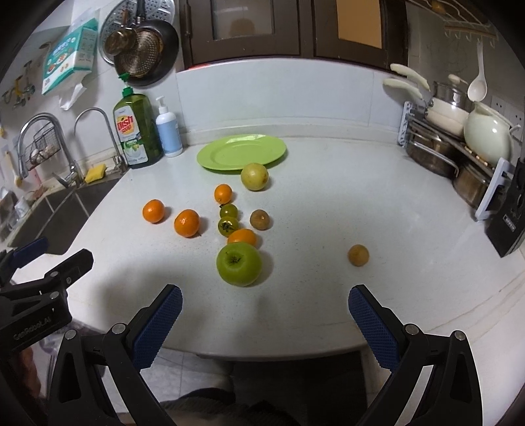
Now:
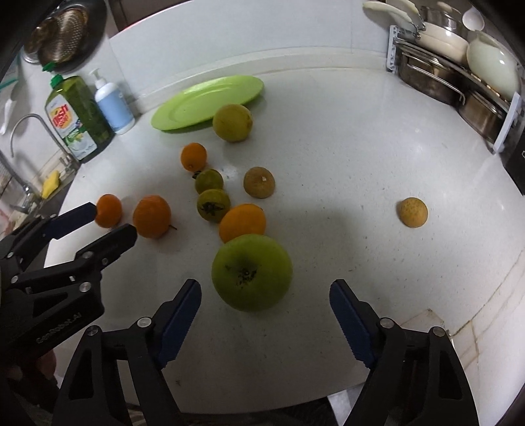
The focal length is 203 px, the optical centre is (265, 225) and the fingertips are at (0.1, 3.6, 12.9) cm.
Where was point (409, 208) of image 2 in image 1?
[353, 251]
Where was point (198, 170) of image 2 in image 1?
[224, 203]
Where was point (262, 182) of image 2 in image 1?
[260, 219]
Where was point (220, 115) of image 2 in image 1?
[246, 169]
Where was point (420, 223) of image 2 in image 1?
[361, 263]
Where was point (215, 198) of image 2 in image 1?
[230, 221]
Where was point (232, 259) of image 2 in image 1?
[229, 251]
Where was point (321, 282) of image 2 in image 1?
[280, 284]
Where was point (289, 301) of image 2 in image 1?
[256, 290]
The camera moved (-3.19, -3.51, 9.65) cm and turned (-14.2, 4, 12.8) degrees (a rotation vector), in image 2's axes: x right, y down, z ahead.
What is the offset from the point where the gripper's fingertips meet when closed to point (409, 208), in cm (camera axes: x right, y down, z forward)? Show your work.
Same point in image 1: (353, 251)
Lens distortion: too large to triangulate
Depth ≈ 14.0 cm
Right of the camera ≈ 12.3 cm
Down from the camera ≈ -1.4 cm
Offset = (right, down, depth) - fingertips = (12.3, -1.4, 14.0) - (0.1, 3.6, 12.9) = (12.2, -5.0, 1.1) cm
Between the fingers? no
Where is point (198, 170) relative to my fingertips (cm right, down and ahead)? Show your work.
Same point in image 1: (224, 203)
Lens distortion: small
With the camera's turn undone = (224, 203) rotated by (14.2, -4, -12.8) degrees = (196, 161)
Shift in y = 161 - 170 = -9 px, too small to triangulate
Depth ≈ 21.5 cm
Right of the camera ≈ -7.6 cm
Down from the camera ≈ -6.3 cm
Offset = (right, down, depth) - fingertips = (-7.6, -6.3, 21.5) - (0.1, 3.6, 12.9) = (-7.7, -9.9, 8.6) cm
Between the fingers? no
